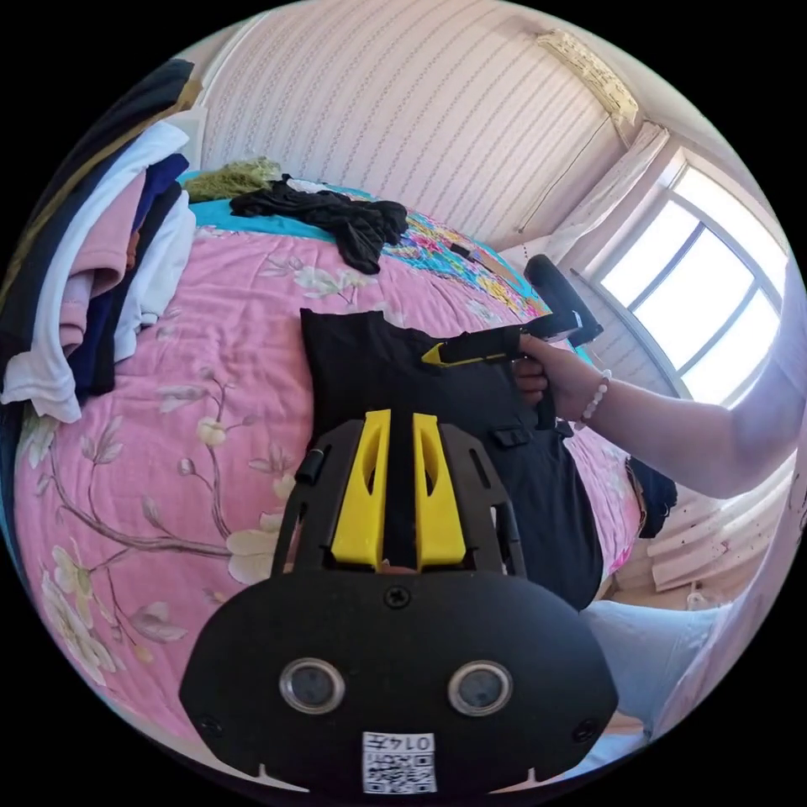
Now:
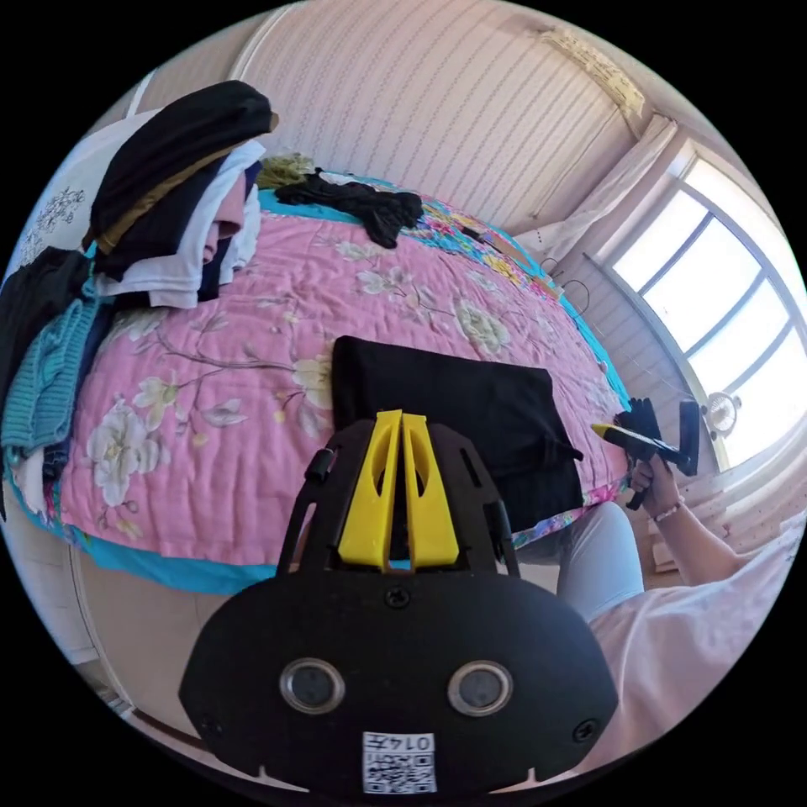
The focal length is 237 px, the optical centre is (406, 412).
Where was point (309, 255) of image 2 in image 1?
[254, 293]
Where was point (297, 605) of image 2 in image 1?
on the gripper
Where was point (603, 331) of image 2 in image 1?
[596, 351]
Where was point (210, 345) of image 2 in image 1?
[104, 498]
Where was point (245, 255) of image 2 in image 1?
[155, 303]
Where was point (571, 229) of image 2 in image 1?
[558, 243]
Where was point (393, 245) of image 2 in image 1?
[375, 269]
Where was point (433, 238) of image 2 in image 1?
[420, 257]
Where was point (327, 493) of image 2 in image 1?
on the gripper
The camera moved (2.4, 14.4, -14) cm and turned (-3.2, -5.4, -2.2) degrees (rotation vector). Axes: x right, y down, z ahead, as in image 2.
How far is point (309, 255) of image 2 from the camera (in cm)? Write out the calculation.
Match in image 1: (254, 293)
Lens distortion: too large to triangulate
Depth by eye ~ 42.0 cm
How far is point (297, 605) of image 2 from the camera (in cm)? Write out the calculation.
Match in image 1: it moves with the camera, so can't triangulate
Depth by eye ~ 4.2 cm
